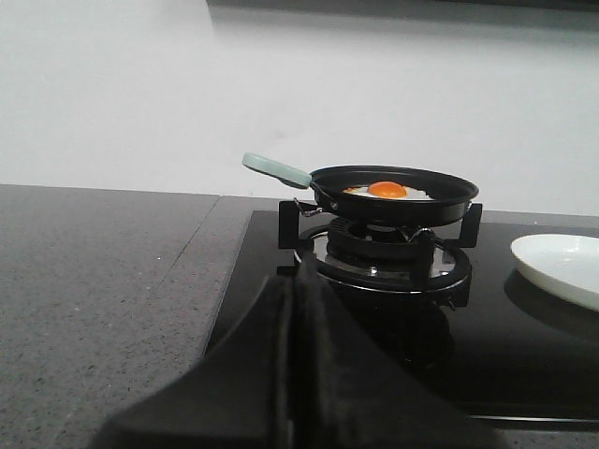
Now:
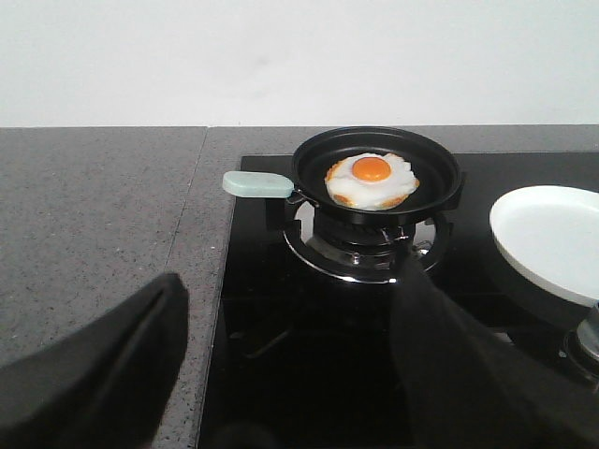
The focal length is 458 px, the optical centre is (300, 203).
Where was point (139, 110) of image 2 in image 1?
[157, 175]
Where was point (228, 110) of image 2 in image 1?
[242, 180]
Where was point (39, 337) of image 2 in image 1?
[17, 313]
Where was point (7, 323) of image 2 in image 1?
out of view
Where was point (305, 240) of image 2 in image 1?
[318, 258]
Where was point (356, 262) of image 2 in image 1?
[373, 274]
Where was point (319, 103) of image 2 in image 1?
hidden
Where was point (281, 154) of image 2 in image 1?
hidden
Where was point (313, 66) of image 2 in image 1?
[325, 142]
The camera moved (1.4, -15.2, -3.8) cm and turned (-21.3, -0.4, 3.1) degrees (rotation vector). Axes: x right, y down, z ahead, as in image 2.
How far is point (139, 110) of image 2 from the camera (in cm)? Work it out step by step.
Same point in image 1: (157, 175)
Lens distortion: small
With the camera's turn undone = (157, 175) rotated by (21.3, 0.4, -3.1) degrees = (141, 1)
Parallax in y = 1 - 110 = -109 px
Pixels from centre = 1 - 203 = -202 px
Depth = (focal length * move down - pixels from centre * move ahead) / parallax = (458 * (-15.2) - (-202) * (-3.8)) / (-109) = (-6961.6 - 767.6) / (-109) = -7729.2 / (-109) = 70.9 cm
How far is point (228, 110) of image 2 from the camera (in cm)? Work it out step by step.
Same point in image 1: (242, 180)
Lens distortion: small
With the camera's turn undone = (242, 180) rotated by (21.3, 0.4, -3.1) degrees = (234, 1)
Parallax in y = 1 - 110 = -109 px
Pixels from centre = 1 - 203 = -202 px
Depth = (focal length * move down - pixels from centre * move ahead) / parallax = (458 * (-15.2) - (-202) * (-3.8)) / (-109) = (-6961.6 - 767.6) / (-109) = -7729.2 / (-109) = 70.9 cm
